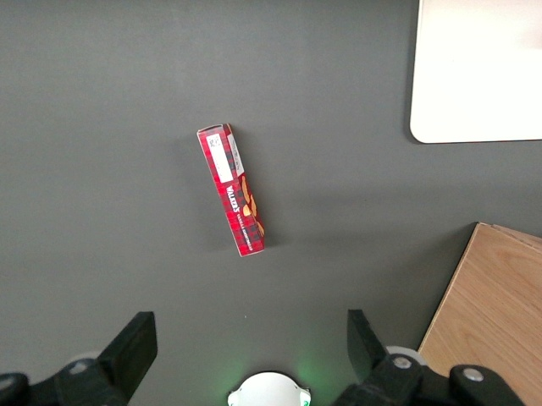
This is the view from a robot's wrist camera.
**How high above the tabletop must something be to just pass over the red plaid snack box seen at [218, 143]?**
Its top is 3.8 in up.

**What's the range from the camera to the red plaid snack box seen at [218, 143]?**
I'd say 19.6 in.

